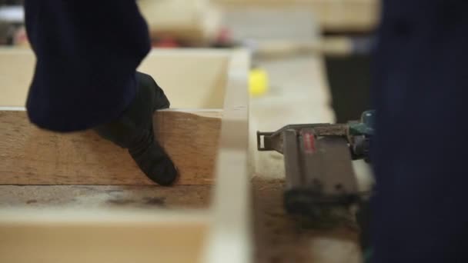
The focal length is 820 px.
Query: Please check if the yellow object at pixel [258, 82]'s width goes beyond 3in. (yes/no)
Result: No
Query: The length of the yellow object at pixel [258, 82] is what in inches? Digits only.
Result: 2.1
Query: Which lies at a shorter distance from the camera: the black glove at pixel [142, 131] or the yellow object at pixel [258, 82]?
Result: black glove
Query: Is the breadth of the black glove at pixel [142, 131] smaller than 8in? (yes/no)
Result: Yes
